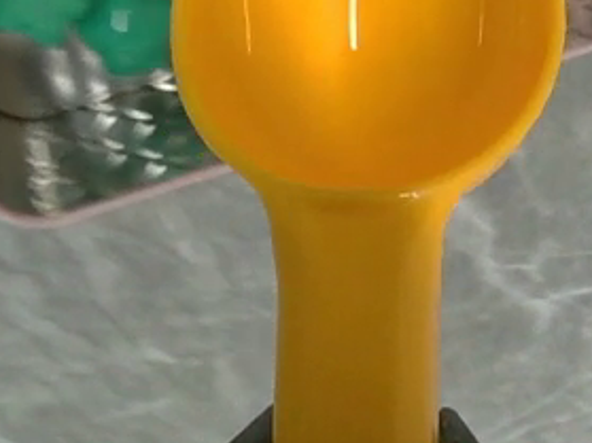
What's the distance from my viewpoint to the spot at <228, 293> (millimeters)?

About 288 mm.

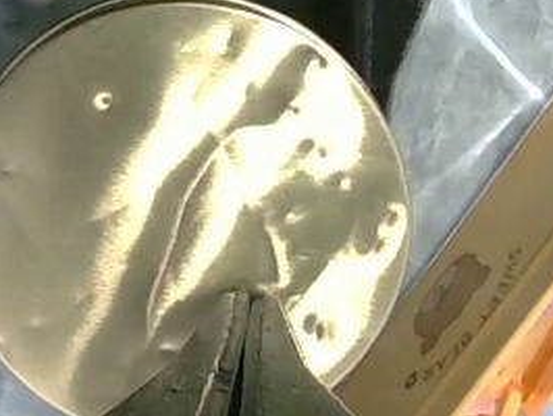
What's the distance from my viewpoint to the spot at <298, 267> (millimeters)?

About 146 mm.

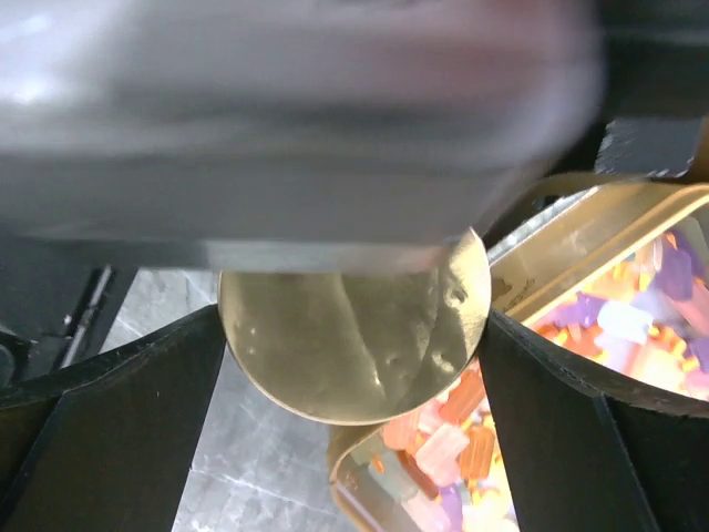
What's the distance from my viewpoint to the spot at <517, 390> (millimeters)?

About 109 mm.

